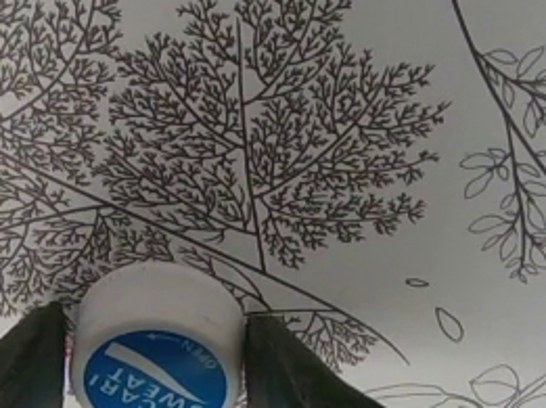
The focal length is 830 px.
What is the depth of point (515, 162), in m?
0.13
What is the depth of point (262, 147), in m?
0.13
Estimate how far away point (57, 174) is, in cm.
13.5
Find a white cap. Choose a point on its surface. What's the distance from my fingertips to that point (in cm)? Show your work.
Where the fingertips would meet: pixel (153, 328), depth ≈ 14.9 cm
White cap: pixel (155, 350), depth ≈ 13.5 cm
Forward = object depth - fingertip depth = 13.5 - 14.9 = -1.4 cm
Right of the fingertips ≈ 0.1 cm
Down from the fingertips ≈ 0.2 cm
Total distance = √(forward² + right² + down²) = √((-1.4)² + 0.1² + 0.2²) = 1.4 cm
